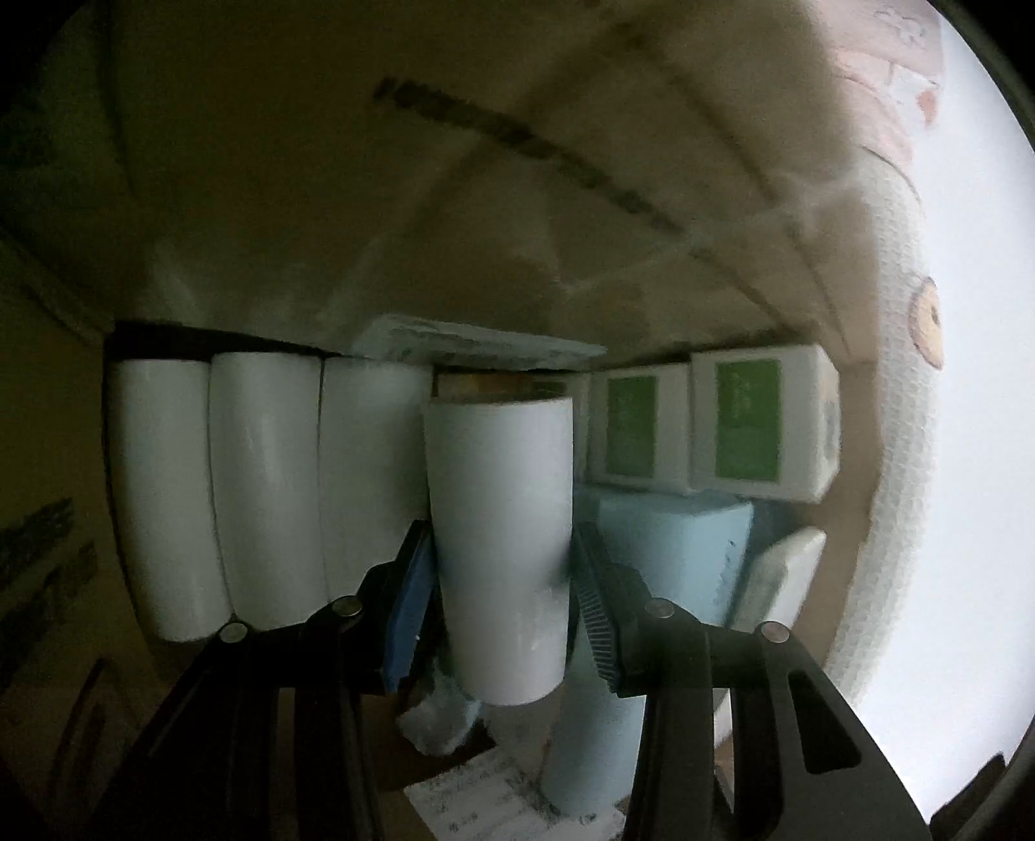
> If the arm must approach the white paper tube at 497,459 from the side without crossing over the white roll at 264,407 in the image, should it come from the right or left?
Right
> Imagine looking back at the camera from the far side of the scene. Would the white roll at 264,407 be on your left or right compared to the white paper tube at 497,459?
Right
